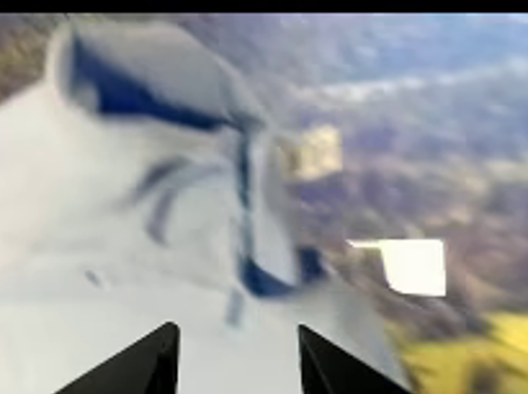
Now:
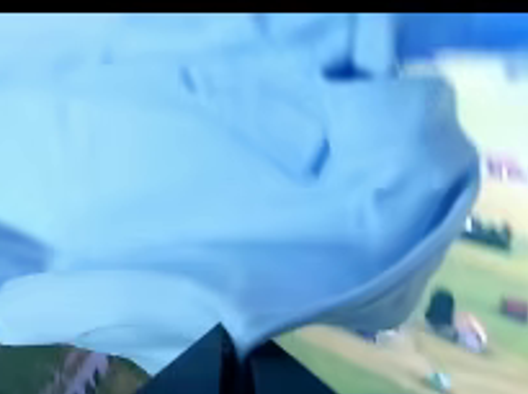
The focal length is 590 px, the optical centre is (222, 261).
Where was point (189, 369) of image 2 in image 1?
on the gripper
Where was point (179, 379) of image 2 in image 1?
on the gripper
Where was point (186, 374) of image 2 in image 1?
on the gripper
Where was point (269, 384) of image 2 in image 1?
on the gripper
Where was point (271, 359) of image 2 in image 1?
on the gripper
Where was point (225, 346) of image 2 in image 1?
on the gripper
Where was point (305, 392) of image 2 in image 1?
on the gripper
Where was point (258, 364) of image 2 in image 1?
on the gripper
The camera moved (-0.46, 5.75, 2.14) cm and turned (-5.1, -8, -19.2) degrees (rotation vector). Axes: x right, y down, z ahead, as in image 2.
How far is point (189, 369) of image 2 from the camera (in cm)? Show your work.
Same point in image 1: it moves with the camera, so can't triangulate
Depth by eye ≈ 12.9 cm
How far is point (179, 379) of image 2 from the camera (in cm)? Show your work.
Same point in image 1: it moves with the camera, so can't triangulate
Depth by eye ≈ 12.2 cm
